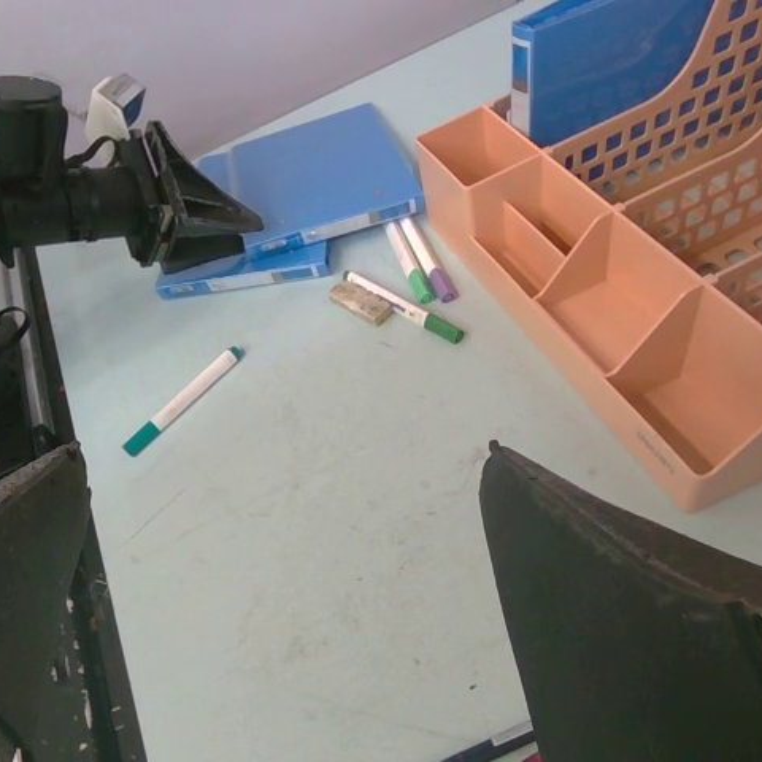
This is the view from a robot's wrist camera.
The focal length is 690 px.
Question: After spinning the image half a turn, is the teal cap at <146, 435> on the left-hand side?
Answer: no

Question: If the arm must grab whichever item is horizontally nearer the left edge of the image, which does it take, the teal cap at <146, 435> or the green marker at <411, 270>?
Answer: the teal cap

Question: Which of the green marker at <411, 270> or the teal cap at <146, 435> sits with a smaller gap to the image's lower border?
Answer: the teal cap

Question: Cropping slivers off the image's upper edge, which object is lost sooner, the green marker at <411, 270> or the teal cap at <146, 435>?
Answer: the green marker

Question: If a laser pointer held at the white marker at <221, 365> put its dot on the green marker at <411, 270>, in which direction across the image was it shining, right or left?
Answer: right

